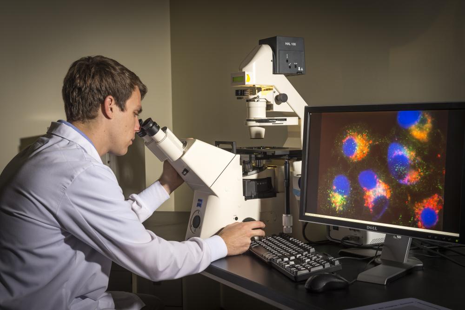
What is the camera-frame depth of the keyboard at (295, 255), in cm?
132.7
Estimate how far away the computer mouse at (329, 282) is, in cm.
114.8
